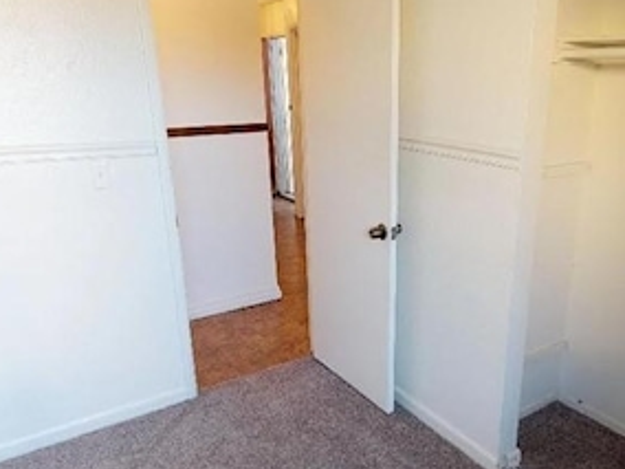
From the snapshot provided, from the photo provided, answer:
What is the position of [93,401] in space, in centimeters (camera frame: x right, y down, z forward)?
(-94, 74, 262)

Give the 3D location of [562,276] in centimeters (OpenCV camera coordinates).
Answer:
(110, 19, 241)

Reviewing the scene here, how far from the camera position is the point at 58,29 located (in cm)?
227

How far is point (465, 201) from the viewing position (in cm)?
211

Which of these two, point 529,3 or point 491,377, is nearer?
point 529,3

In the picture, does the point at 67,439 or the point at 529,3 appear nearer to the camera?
the point at 529,3

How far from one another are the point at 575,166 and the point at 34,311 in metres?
2.24

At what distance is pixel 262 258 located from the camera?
3.98 meters

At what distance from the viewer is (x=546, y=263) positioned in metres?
2.33

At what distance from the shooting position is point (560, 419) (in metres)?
2.46

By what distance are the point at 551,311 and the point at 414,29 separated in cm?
131

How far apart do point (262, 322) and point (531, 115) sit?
236 centimetres

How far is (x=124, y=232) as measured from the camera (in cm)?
253

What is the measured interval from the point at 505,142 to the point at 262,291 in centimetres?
243

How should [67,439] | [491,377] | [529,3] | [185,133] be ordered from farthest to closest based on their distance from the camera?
[185,133] > [67,439] > [491,377] > [529,3]

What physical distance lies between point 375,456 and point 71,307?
4.56 ft

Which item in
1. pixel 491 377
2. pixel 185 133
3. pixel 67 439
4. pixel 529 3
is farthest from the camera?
pixel 185 133

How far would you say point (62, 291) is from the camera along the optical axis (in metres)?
2.46

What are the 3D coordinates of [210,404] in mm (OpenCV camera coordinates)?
(-471, 817, 2772)

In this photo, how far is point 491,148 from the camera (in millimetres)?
1956

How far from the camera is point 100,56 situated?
7.74ft

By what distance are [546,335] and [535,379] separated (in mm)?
212

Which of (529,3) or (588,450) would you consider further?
(588,450)
